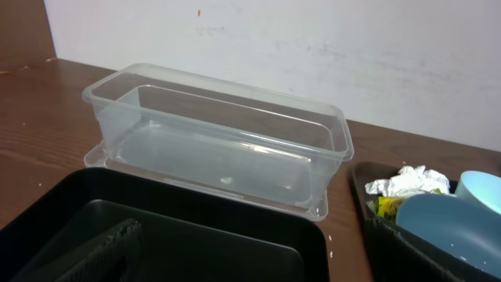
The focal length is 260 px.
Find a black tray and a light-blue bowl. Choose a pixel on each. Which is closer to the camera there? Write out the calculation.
Black tray: pixel (218, 239), depth ≈ 27.7 cm
Light-blue bowl: pixel (479, 185), depth ≈ 37.6 cm
Comparison: 27.7 < 37.6
Closer to the camera: black tray
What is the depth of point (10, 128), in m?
0.376
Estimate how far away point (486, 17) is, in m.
0.483
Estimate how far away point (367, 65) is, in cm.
54.8
